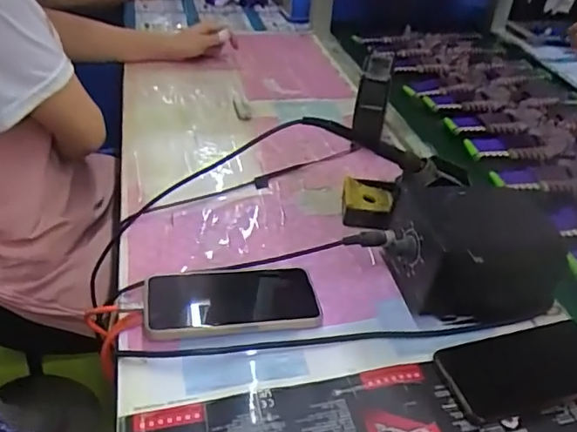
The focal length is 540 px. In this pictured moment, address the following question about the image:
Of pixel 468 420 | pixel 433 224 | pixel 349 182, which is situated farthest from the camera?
pixel 349 182

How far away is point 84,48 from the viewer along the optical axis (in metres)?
0.958

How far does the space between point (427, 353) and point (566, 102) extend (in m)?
0.617

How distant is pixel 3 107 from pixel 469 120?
64.0cm

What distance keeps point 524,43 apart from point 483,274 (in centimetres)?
89.8

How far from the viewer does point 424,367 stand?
0.483m

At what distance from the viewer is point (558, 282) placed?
0.541 metres

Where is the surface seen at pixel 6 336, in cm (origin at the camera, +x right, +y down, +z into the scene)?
(-40.6, 17.4, 77.4)

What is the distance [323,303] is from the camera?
21.12 inches

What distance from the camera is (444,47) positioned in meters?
1.086

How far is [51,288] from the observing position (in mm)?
728

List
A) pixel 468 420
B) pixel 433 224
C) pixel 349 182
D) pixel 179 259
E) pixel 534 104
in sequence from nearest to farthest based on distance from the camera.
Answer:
pixel 468 420, pixel 433 224, pixel 179 259, pixel 349 182, pixel 534 104

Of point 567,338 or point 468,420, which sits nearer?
point 468,420

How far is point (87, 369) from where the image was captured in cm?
87.3

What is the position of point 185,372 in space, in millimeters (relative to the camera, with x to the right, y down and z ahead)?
(-89, 134, 461)

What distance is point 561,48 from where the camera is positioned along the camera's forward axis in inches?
45.58

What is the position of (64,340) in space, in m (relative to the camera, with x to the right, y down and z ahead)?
(-0.320, 0.178, 0.769)

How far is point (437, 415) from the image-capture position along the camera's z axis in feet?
1.452

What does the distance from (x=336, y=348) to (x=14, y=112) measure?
0.446 m

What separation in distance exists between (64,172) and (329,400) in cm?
52.4

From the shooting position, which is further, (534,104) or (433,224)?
(534,104)

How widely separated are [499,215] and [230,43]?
62.9cm

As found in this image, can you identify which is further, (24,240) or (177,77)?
(177,77)
